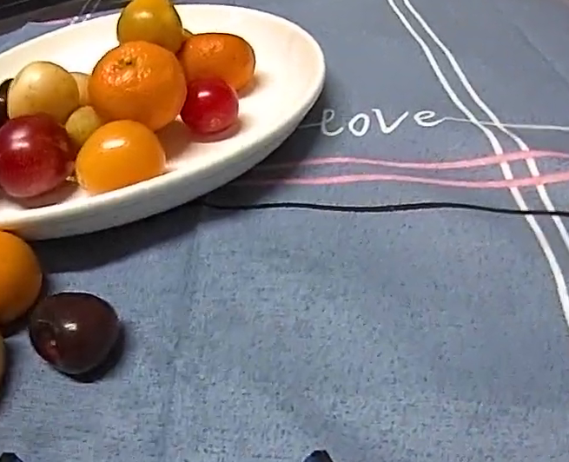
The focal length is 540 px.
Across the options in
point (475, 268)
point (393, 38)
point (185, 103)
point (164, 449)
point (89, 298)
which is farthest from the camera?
point (393, 38)

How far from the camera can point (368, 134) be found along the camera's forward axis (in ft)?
0.88

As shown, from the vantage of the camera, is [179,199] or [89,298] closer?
[89,298]

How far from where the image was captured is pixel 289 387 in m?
0.16

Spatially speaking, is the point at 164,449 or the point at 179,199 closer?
the point at 164,449

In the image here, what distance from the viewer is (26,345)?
0.18 m

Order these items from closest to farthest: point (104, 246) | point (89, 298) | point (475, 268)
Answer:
1. point (89, 298)
2. point (475, 268)
3. point (104, 246)

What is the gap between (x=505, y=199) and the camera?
0.22 metres

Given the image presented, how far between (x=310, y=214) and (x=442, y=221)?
0.06 meters

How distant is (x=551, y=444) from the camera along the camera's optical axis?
0.463ft

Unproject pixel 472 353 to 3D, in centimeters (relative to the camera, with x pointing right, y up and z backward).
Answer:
(6.4, -3.7, -16.8)

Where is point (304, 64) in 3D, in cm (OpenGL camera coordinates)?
(1.4, 9.3, -28.9)

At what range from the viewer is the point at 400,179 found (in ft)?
0.78

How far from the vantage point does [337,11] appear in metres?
0.41

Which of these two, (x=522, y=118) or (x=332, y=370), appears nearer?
(x=332, y=370)

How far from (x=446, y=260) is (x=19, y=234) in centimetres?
16.8

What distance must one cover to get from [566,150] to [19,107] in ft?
0.91

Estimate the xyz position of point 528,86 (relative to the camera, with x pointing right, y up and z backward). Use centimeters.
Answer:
(15.6, 9.5, -30.5)

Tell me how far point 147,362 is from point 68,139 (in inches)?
4.93

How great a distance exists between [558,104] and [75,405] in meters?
0.30

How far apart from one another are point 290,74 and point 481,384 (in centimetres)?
20.4

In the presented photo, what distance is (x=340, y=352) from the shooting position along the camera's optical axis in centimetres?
17.0

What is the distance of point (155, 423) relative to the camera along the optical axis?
0.15 metres
